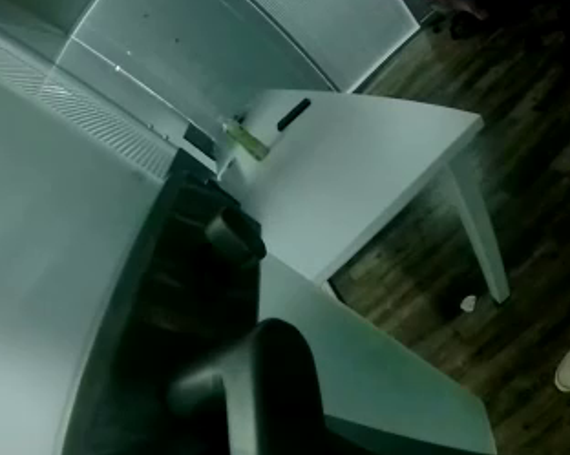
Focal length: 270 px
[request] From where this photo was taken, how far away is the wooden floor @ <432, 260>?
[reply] 110.1 centimeters
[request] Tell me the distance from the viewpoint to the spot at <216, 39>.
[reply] 209.5 centimeters
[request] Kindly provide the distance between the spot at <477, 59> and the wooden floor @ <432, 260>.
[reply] 156.6 centimeters
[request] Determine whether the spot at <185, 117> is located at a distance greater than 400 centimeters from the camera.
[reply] Nope
